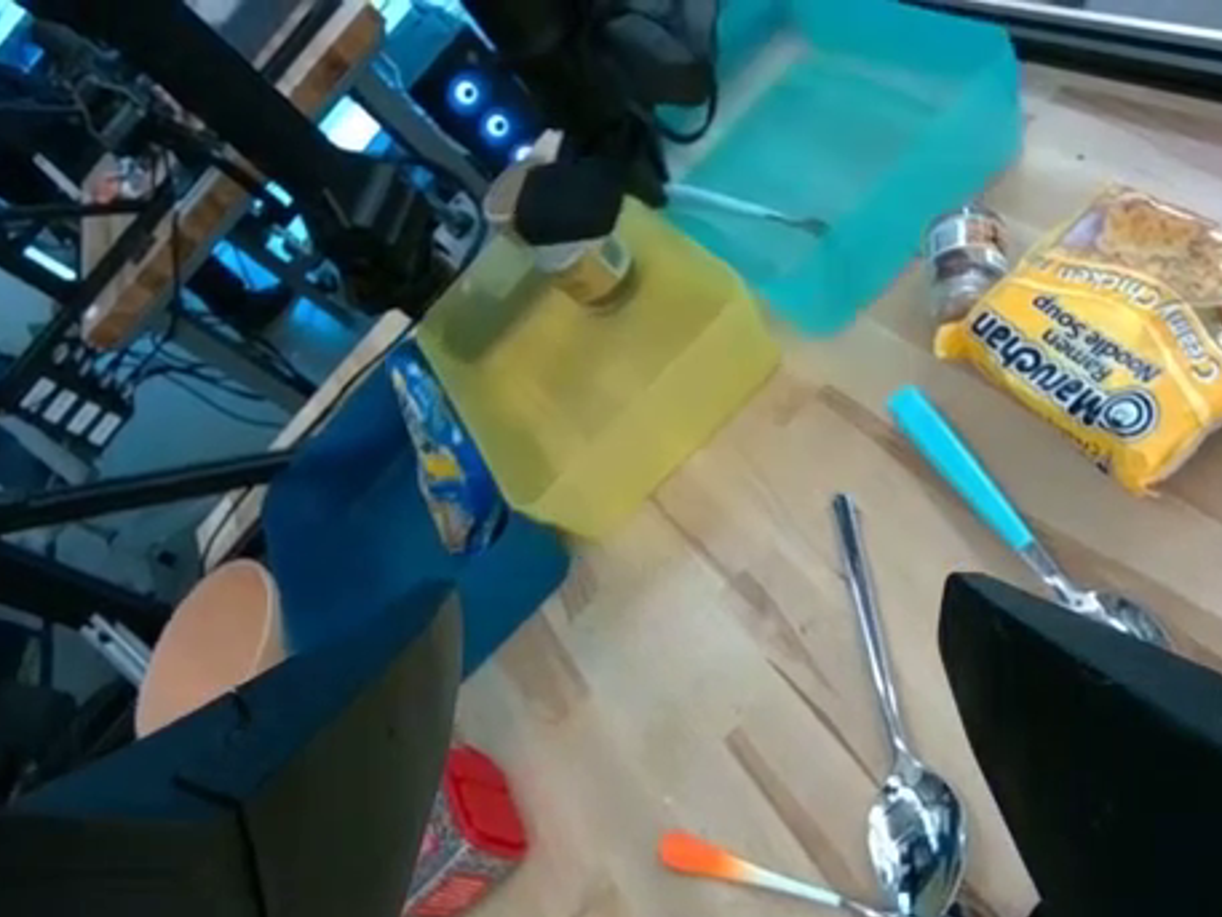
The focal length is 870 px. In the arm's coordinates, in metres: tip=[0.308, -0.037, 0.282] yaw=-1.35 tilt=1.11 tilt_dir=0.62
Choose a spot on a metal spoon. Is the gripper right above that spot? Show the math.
Metal spoon: pixel (923, 426)
Spot straight below the gripper: (1191, 913)
Gap right in the image ~ -0.044 m
Gap up in the image ~ 0.222 m
Image right, in the arm's axes = (cos(yaw), sin(yaw)) = (cos(-1.35), sin(-1.35)) = (0.219, -0.976)
Image up, in the arm's axes = (-sin(yaw), cos(yaw)) = (0.976, 0.219)
Move = gap right * image right + gap up * image up = -0.044 * (0.219, -0.976) + 0.222 * (0.976, 0.219) = (0.207, 0.092) m
Goal = tip + move = (0.308, -0.037) + (0.207, 0.092) = (0.515, 0.055) m
Distance to move = sqrt(0.207**2 + 0.092**2) = 0.227 m
Lined up (within 0.02 m)? 0.227 >= 0.02, so no
